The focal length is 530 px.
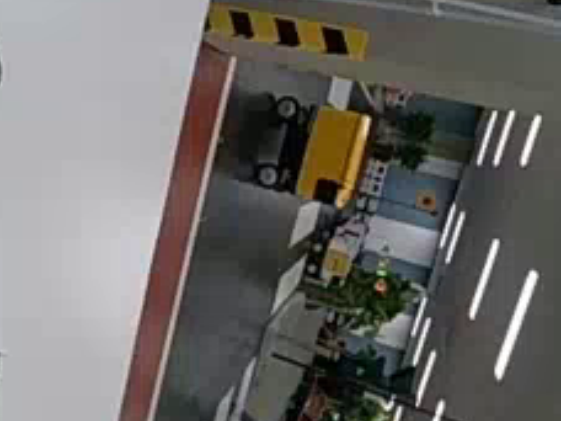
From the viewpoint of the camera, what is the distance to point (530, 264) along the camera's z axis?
6555 mm

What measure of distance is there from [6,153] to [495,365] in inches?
278.51

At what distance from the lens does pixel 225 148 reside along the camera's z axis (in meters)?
3.383

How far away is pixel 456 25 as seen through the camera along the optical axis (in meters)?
1.974

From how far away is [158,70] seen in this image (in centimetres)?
51.2

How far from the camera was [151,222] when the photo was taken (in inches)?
23.24

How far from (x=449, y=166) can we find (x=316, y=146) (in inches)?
366.44

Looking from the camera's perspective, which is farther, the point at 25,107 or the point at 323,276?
the point at 323,276

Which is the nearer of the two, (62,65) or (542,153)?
(62,65)

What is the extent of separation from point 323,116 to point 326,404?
8.508m

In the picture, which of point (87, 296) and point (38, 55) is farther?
point (87, 296)

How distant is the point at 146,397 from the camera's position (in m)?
3.169

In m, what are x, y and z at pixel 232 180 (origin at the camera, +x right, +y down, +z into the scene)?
(-0.345, -0.206, 3.726)

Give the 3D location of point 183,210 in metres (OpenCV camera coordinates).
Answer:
(-0.552, 0.000, 2.961)

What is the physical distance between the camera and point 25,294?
39.5 centimetres

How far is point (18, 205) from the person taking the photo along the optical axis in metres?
0.359

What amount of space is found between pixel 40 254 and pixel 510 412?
6.107 meters
